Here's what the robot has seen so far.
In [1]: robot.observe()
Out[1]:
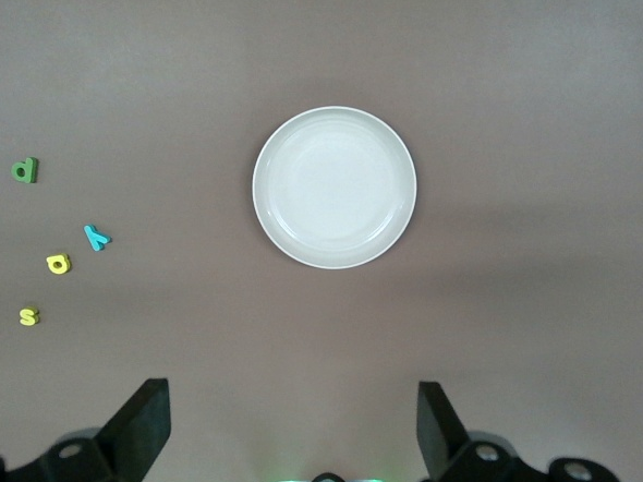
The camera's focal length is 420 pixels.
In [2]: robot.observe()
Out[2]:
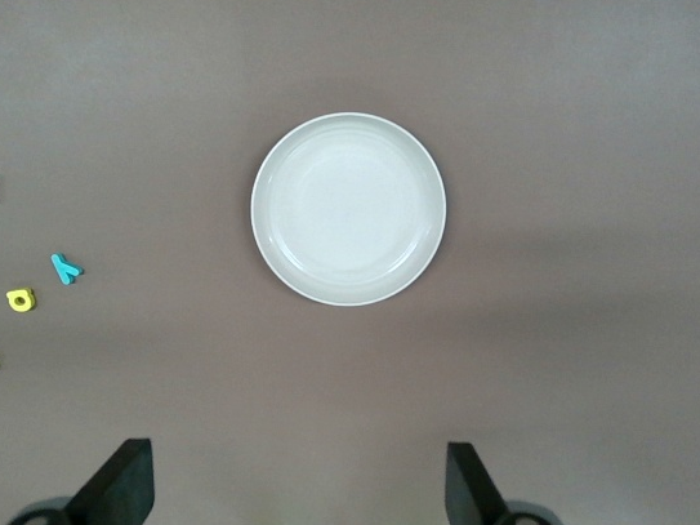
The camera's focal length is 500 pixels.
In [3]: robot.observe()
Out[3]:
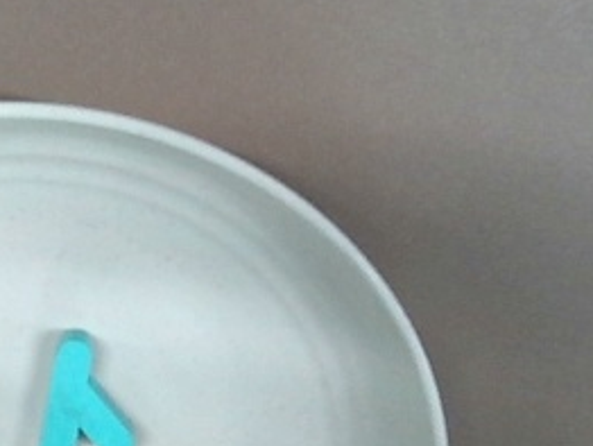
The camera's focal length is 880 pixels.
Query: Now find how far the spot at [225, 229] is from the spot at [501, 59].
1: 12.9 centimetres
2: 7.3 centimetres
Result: 2
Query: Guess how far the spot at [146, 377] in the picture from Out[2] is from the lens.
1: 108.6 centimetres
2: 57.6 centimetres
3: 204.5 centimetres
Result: 2
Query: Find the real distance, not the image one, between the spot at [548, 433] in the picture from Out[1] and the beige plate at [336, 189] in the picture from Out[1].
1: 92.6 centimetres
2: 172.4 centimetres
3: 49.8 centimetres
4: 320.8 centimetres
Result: 3
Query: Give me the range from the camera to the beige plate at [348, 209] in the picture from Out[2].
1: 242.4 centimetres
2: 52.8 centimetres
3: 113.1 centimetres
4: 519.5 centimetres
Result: 2
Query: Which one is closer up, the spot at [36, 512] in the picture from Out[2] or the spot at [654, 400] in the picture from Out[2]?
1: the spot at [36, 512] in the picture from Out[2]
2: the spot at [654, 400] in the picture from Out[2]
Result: 1
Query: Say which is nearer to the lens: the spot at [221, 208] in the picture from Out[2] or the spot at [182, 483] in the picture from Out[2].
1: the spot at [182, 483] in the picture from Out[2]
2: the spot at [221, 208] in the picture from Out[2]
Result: 2
